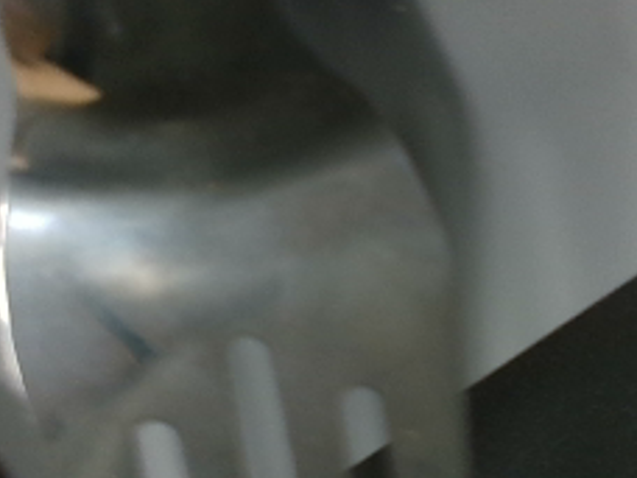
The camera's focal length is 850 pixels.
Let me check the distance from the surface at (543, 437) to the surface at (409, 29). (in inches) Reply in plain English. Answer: Around 9.0 inches.
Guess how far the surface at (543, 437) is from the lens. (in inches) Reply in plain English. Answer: It's 11.5 inches away.
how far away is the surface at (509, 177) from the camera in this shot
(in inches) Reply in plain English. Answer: It's roughly 4.3 inches from the lens.
